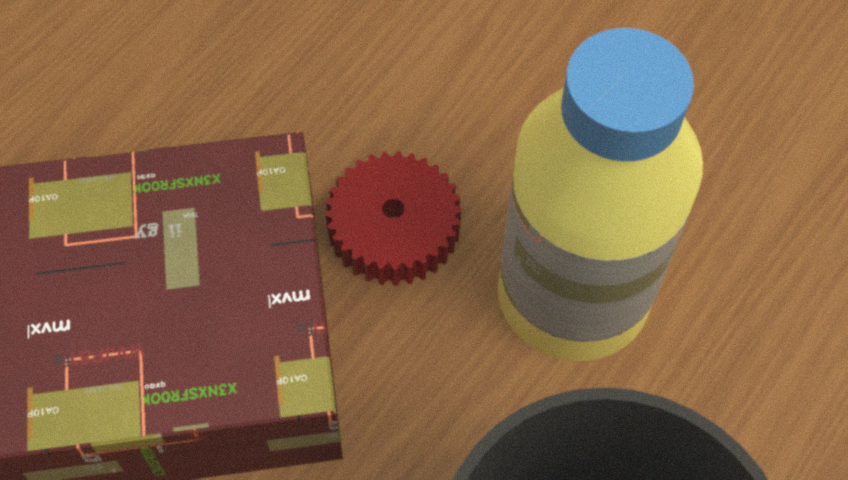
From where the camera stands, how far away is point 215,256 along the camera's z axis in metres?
0.354

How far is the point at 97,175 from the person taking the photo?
0.366 meters

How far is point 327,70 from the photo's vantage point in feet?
1.423

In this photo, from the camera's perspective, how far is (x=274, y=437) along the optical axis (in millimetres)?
342

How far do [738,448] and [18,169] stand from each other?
22.0 cm

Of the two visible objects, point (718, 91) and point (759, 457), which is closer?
point (759, 457)

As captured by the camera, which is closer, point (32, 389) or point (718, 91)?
point (32, 389)

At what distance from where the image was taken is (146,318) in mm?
344

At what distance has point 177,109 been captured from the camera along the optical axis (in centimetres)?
42.5

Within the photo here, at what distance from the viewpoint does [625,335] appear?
37.5 cm

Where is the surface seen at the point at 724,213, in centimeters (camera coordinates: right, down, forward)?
(9.9, -0.9, 40.8)

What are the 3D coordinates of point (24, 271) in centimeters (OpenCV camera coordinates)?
(-11.3, 0.9, 35.1)

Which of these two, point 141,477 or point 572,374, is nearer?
point 141,477

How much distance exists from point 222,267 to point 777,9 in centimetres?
22.8

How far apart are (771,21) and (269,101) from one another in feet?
0.597

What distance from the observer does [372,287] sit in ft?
1.292

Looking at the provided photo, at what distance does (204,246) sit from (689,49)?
0.628 ft
